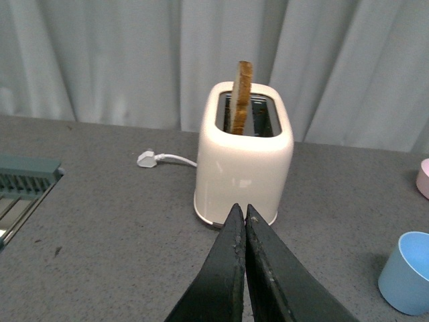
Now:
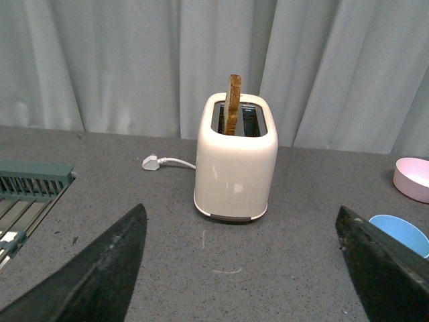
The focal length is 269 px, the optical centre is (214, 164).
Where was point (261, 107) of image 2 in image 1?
[272, 100]
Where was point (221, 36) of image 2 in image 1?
[228, 16]
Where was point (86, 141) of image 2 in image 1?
[77, 132]
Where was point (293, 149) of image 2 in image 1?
[304, 145]
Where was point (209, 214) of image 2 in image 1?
[211, 222]
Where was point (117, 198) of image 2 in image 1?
[108, 200]
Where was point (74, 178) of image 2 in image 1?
[61, 175]
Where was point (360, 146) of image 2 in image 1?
[378, 143]
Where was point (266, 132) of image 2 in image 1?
[280, 131]
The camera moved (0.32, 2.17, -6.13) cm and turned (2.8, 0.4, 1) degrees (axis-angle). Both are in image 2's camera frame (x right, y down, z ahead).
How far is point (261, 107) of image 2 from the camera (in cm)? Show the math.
In image 1: (272, 100)
Lens distortion: small
Without the rotation = (272, 100) rotated by (-2.8, -0.4, -1) degrees = (268, 113)
Disparity in x = 268 - 261 = 7 px, too small to triangulate
Depth by eye ≈ 50.0 cm
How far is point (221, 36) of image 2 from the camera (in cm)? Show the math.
In image 1: (228, 16)
Lens distortion: small
Without the rotation = (228, 16) rotated by (-2.8, -0.4, -1) degrees = (223, 33)
Disparity in y = 33 - 36 = -3 px, too small to triangulate
Depth by eye ≈ 58.2 cm
